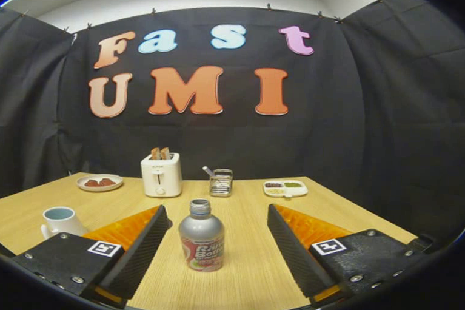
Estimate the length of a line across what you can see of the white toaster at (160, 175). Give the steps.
Physical size ≈ 15.5 cm
Endpoints: (141, 177), (181, 173)
Size in the image = sqrt((181 - 141)^2 + (177 - 173)^2) = 40 px
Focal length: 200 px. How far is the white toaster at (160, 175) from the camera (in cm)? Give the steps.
Distance from the camera = focal length * physical size / size in the image = 200 * 15.5 / 40 = 77.5 cm
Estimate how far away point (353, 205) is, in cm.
49.8
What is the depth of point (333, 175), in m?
0.91
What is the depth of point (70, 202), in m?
0.54
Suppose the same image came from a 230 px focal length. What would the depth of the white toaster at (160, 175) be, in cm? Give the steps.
Distance from the camera = focal length * physical size / size in the image = 230 * 15.5 / 40 = 89.1 cm
